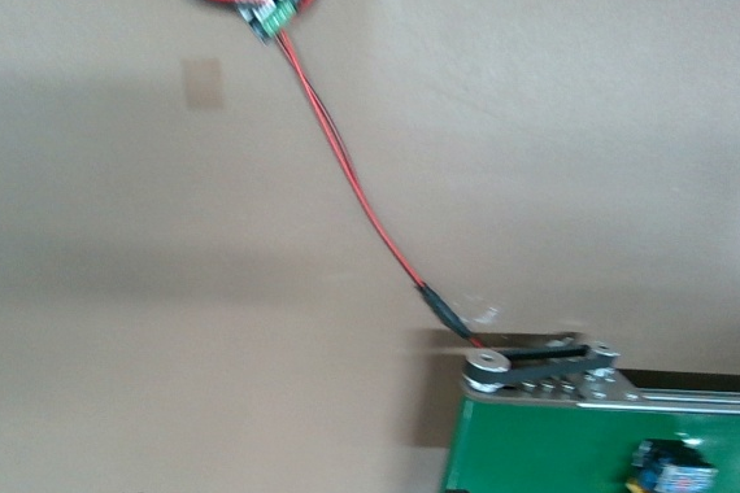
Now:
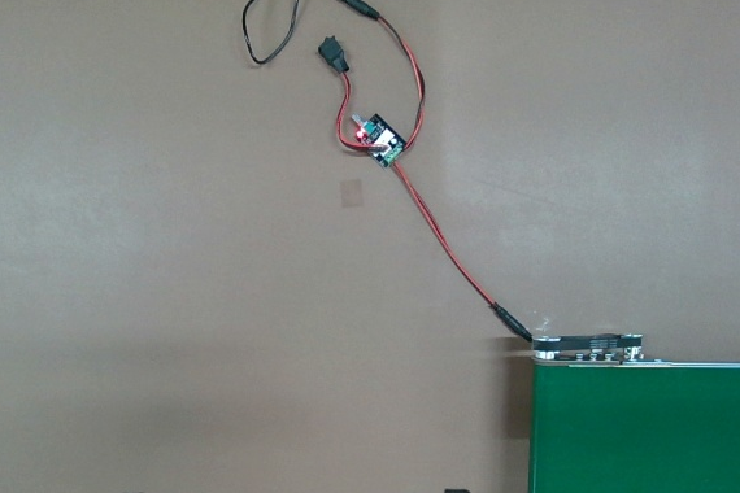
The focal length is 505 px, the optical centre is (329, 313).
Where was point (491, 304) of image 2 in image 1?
[417, 283]
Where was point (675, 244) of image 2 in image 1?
[698, 216]
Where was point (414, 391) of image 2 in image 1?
[298, 390]
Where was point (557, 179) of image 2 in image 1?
[554, 95]
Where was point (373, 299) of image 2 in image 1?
[240, 264]
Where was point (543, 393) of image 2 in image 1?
[468, 432]
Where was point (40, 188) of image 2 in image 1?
out of view
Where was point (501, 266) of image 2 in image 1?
[441, 229]
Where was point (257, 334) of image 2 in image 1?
[60, 305]
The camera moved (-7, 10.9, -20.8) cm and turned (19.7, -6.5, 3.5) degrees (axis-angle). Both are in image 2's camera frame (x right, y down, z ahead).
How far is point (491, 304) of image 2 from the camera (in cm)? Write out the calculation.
Same point in image 1: (417, 283)
Lens distortion: small
With the camera's turn undone = (417, 283) rotated by (-19.7, 6.5, -3.5) degrees = (486, 455)
Disparity in y = 455 − 304 = 151 px
Pixels from centre = 455 − 313 = 142 px
Depth = (focal length × move down − pixels from centre × move ahead) / disparity = (505 × 10.9 − 142 × (-20.8)) / 151 = (5504.5 − (-2953.6)) / 151 = 8458.1 / 151 = 56.0 cm
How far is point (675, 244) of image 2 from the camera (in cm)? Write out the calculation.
Same point in image 1: (698, 216)
Lens distortion: small
With the camera's turn undone = (698, 216) rotated by (-19.7, 6.5, -3.5) degrees = (786, 364)
Disparity in y = 364 − 244 = 120 px
Pixels from centre = 364 − 313 = 51 px
Depth = (focal length × move down − pixels from centre × move ahead) / disparity = (505 × 10.9 − 51 × (-20.8)) / 120 = (5504.5 − (-1060.8)) / 120 = 6565.3 / 120 = 54.7 cm
